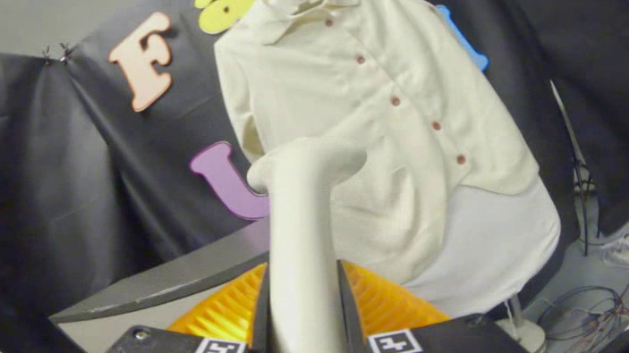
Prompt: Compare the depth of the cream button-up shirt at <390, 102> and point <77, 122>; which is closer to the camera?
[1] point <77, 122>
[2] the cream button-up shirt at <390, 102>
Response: [2]

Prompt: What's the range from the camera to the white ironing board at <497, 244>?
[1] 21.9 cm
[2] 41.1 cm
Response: [2]

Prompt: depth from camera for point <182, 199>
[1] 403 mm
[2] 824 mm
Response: [2]

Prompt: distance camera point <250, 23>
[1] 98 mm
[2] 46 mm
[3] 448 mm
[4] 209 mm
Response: [3]

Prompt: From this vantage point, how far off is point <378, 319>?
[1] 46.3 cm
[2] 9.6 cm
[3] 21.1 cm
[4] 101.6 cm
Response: [2]

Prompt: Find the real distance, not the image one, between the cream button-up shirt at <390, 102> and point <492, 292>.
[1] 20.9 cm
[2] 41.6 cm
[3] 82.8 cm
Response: [2]

